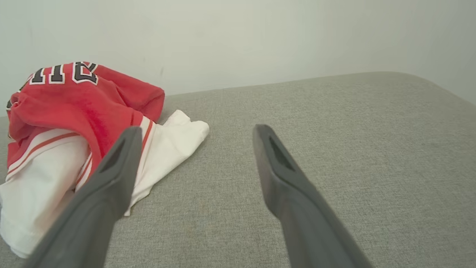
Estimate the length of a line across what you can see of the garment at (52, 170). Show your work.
Real size ≈ 21.0 cm
Endpoints: (0, 221), (144, 82)
Apparent size = √((144 - 0)² + (221 - 82)²) = 200 px
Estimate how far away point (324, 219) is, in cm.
7.0
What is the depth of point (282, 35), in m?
0.605
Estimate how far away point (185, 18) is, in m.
0.595
